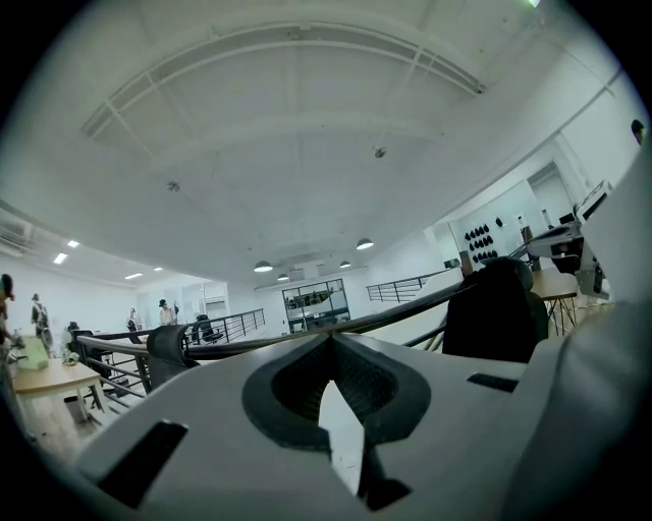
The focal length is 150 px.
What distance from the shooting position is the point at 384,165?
9.271 ft

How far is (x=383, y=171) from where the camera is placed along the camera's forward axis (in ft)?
9.798

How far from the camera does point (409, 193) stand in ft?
11.183

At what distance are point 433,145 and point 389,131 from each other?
1.096m

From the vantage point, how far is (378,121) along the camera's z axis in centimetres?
191.1

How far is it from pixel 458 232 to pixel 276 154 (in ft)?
17.048

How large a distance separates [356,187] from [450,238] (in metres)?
3.267

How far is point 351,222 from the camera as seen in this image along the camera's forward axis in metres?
4.726

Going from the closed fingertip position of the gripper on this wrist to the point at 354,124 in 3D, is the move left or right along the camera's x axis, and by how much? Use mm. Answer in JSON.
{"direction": "right", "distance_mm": 412}

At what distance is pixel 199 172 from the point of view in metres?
1.960

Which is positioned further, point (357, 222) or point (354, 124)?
point (357, 222)

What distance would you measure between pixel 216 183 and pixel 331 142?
2.199 meters

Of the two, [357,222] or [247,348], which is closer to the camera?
[247,348]

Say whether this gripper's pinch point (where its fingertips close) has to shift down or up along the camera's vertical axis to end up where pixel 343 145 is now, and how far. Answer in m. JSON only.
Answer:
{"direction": "up", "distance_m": 2.027}

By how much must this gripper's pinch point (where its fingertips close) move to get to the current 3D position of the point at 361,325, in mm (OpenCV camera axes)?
(162, 281, 616)

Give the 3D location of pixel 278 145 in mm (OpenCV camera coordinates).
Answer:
(-782, -1835, 2081)

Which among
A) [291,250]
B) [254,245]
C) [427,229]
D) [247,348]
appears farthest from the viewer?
[291,250]

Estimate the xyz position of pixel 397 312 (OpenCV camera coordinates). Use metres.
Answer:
(0.382, 0.296, 0.765)

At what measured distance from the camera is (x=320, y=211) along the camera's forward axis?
3993 mm

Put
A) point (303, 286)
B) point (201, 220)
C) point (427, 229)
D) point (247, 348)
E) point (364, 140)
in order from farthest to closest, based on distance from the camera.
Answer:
point (303, 286)
point (427, 229)
point (201, 220)
point (364, 140)
point (247, 348)

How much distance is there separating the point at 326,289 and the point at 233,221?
5.224 meters

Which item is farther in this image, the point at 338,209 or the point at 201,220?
the point at 338,209

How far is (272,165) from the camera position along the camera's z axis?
95.34 inches

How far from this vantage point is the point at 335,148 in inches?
91.92

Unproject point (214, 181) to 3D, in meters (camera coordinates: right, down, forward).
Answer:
(-2.060, -1.412, 2.263)

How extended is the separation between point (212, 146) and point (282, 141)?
1.097m

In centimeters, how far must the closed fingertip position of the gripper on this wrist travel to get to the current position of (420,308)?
89.0
